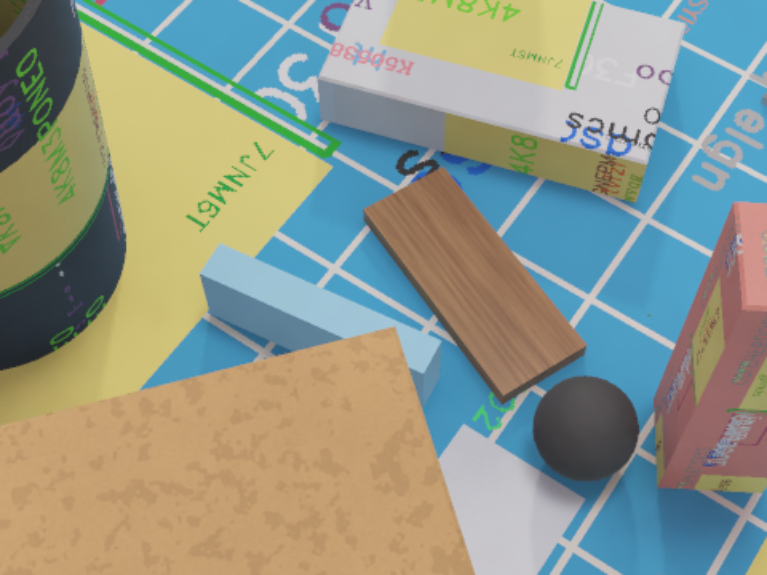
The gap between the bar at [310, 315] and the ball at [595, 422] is 29 millimeters.
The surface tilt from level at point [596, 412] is 8 deg.
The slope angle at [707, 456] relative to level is 90 deg.
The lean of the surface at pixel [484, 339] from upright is 90 deg.
